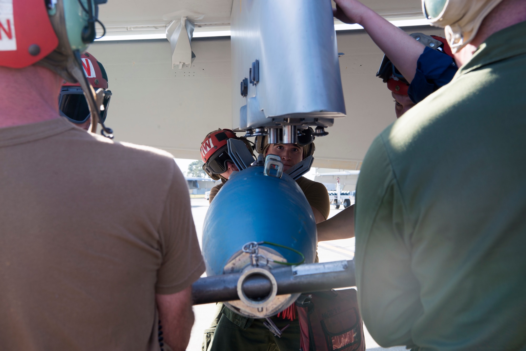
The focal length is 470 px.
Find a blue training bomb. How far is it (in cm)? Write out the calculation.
Pixel: (258, 225)
Edge pixels: (248, 316), (263, 168)
Size in the image = sqrt((263 - 248)^2 + (316 - 168)^2) = 149 px
Actual size: about 39.6 cm
Depth = focal length * actual size / size in the image = 470 * 39.6 / 149 = 124.9 cm
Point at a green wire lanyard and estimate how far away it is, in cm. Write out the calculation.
Pixel: (287, 248)
Edge pixels: (258, 242), (303, 262)
Size in the image = sqrt((303 - 258)^2 + (262 - 242)^2) = 49 px
Actual size: about 12.4 cm
Depth = focal length * actual size / size in the image = 470 * 12.4 / 49 = 118.9 cm
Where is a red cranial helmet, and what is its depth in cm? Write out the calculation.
Pixel: (395, 74)
Edge pixels: (384, 82), (441, 37)
Size in the image = sqrt((441 - 384)^2 + (82 - 37)^2) = 73 px
Actual size: about 26.1 cm
Depth = focal length * actual size / size in the image = 470 * 26.1 / 73 = 168.0 cm
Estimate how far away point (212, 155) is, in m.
2.213
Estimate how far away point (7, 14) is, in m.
0.917
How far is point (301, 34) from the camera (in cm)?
117.8
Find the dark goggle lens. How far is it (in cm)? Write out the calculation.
Pixel: (80, 106)
Edge pixels: (58, 105), (108, 107)
Size in the image = sqrt((108 - 58)^2 + (107 - 105)^2) = 50 px
Actual size: about 18.3 cm
Depth = focal length * actual size / size in the image = 470 * 18.3 / 50 = 172.0 cm
